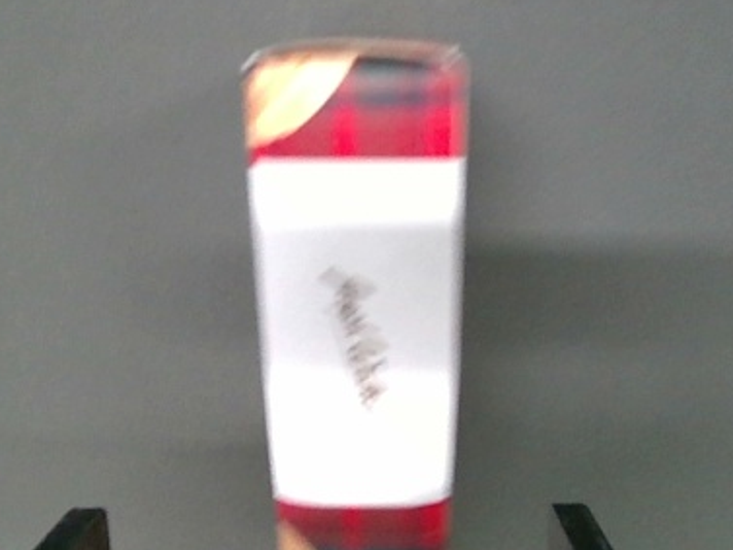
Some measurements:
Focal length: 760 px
Operator: Pixel (366, 173) — depth? In m, please.
Robot: Roughly 0.148 m.
Operator: Give me the depth of pixel (2, 471). In m, please.
Robot: Roughly 0.278 m.
Operator: So how far away from us is pixel (533, 442) in this picture? In m, please.
Robot: I'd say 0.255 m.
Operator: Please tell me the depth of pixel (380, 366) as seen from the camera. In m, please.
Robot: About 0.160 m from the camera.
